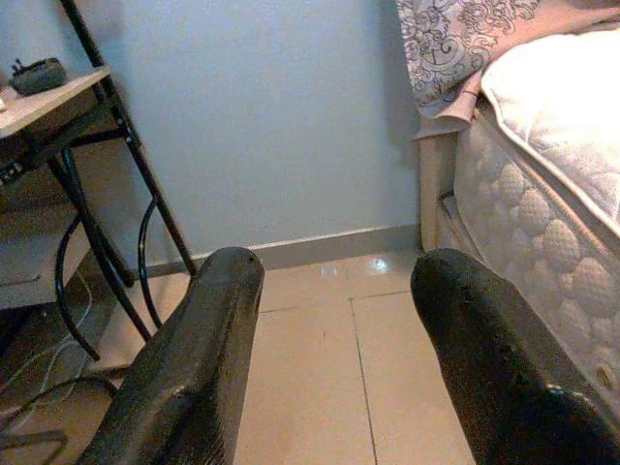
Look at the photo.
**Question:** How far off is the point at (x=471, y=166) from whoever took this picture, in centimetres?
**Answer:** 71.1 centimetres

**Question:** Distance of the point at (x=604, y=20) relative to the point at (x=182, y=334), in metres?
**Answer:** 0.895 metres

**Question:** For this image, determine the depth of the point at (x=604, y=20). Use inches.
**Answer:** 26.9 inches

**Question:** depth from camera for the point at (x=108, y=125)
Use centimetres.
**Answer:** 92.5 centimetres

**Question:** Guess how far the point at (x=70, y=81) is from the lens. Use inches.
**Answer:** 29.5 inches

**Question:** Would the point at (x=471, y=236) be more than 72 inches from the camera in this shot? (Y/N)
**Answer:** N

